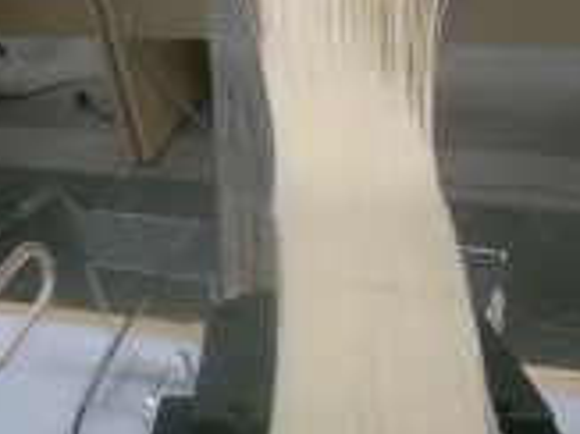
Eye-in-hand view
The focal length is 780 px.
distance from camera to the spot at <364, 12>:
0.11 m
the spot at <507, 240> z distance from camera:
1.56 m
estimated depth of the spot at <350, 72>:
0.11 m
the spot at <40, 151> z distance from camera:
2.00 m
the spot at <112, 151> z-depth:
1.96 m
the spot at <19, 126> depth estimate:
2.12 m
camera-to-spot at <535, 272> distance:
1.47 m
